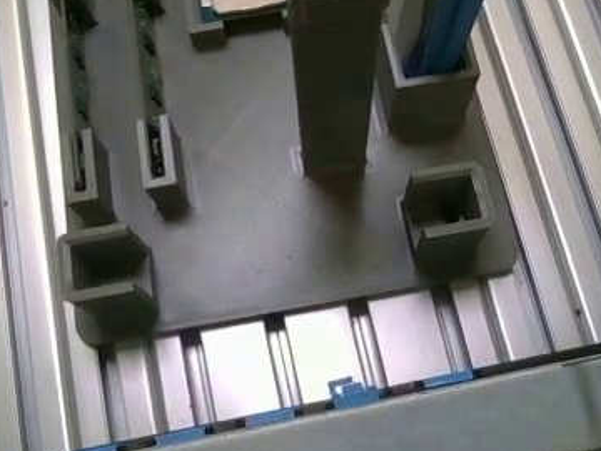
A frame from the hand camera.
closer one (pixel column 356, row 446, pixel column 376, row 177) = pixel column 356, row 446
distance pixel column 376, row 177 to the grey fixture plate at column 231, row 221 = 2.9 in
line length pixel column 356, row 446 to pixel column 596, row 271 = 9.0 in
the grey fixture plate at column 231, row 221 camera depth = 12.4 in
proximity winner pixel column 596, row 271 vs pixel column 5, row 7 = pixel column 596, row 271
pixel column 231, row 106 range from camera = 13.2 in
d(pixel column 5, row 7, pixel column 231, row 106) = 5.7 in
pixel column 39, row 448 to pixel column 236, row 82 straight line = 7.8 in
